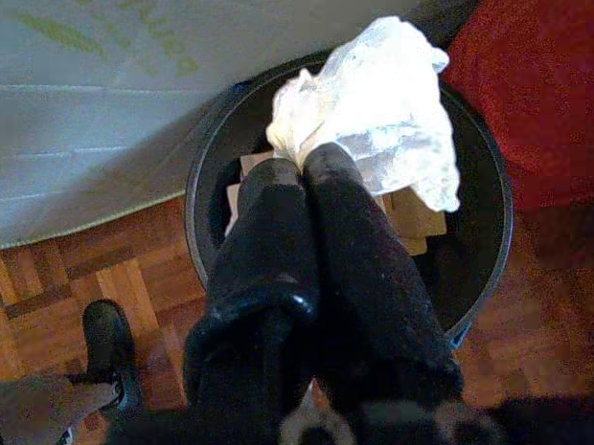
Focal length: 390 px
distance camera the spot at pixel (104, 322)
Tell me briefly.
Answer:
Estimated at 0.604 m.
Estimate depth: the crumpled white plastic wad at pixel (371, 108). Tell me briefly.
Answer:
Maybe 0.108 m.
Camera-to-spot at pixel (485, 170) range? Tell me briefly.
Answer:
0.359 m, roughly.
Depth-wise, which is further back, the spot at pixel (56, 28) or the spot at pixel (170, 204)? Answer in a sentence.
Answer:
The farther one is the spot at pixel (170, 204).
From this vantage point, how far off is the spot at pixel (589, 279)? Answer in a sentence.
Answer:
The spot at pixel (589, 279) sits about 0.605 m away.
